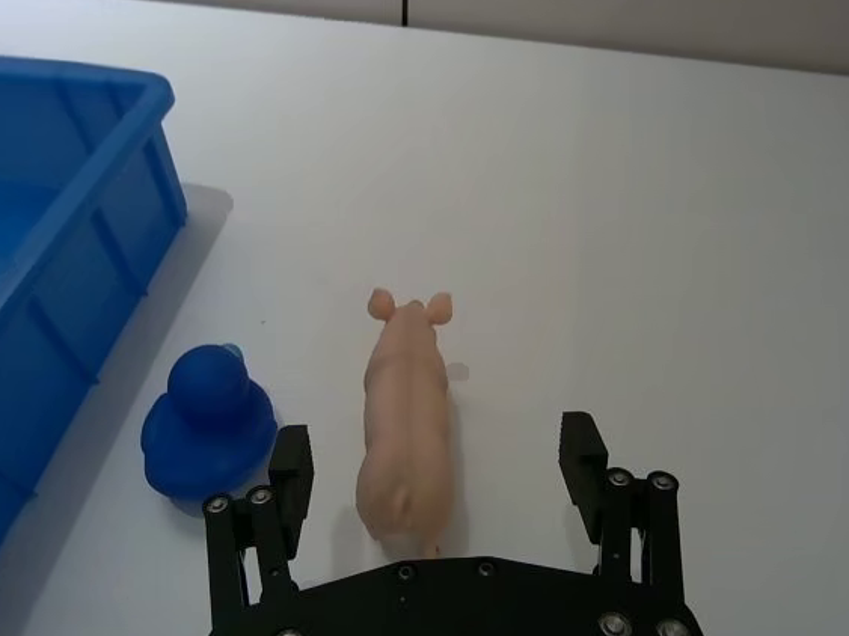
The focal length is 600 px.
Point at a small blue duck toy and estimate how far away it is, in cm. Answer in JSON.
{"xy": [210, 419], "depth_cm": 19.5}
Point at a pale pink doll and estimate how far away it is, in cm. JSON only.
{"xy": [410, 422], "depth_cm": 18.6}
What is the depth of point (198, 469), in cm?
19.4
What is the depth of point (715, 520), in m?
0.219
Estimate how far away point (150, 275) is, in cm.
27.3
